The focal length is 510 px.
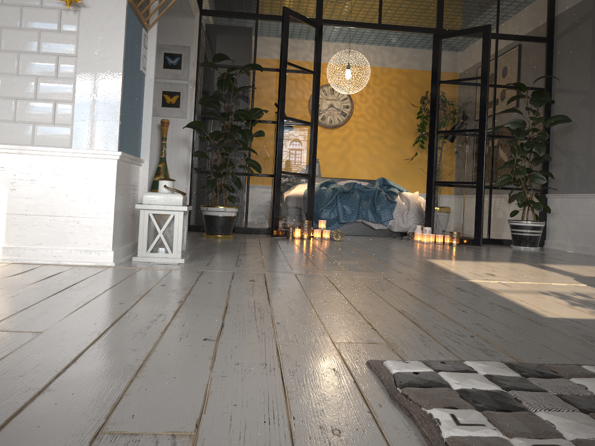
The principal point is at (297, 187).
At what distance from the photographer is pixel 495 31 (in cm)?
580

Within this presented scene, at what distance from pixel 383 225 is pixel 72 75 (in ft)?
13.5

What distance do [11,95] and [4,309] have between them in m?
1.43

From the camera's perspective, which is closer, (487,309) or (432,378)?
(432,378)

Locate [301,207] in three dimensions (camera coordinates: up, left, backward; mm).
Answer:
(-208, -46, -5430)

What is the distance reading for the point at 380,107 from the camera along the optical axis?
8384 millimetres

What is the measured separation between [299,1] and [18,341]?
5.00 metres

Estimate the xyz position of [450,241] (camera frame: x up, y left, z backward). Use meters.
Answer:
(-0.55, -1.57, -5.30)

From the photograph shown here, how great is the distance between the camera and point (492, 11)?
5807 millimetres

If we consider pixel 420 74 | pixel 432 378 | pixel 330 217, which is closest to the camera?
pixel 432 378

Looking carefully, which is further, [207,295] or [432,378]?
[207,295]

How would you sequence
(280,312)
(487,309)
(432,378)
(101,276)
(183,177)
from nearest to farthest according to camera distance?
(432,378)
(280,312)
(487,309)
(101,276)
(183,177)

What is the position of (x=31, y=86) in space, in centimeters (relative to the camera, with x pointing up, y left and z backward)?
(52, 136, -264)

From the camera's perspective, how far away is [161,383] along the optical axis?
1059 millimetres

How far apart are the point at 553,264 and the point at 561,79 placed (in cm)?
269

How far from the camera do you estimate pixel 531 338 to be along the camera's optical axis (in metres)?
1.59

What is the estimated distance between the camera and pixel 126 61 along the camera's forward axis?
278 centimetres

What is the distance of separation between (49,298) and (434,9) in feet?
17.1

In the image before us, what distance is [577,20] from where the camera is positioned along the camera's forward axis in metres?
5.43

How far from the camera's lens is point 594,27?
5.16 meters

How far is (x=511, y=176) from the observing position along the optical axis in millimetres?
5790

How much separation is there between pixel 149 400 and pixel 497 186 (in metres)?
4.91

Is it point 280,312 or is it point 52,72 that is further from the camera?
point 52,72
